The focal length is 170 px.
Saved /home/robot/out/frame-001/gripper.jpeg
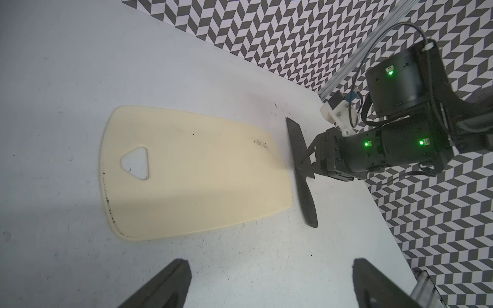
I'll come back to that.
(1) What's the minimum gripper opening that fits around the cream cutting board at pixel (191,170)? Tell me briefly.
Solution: roughly 201 mm
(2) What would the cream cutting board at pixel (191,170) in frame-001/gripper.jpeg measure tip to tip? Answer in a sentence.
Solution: My estimate is 322 mm.
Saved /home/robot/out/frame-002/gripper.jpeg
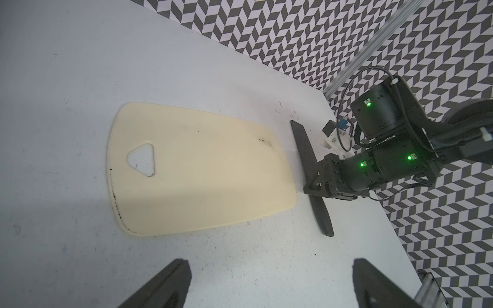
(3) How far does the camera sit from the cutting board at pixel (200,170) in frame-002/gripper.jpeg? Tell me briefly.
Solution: Looks like 273 mm.
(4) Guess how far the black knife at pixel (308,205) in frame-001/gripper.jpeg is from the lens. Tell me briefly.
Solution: 380 mm, roughly.
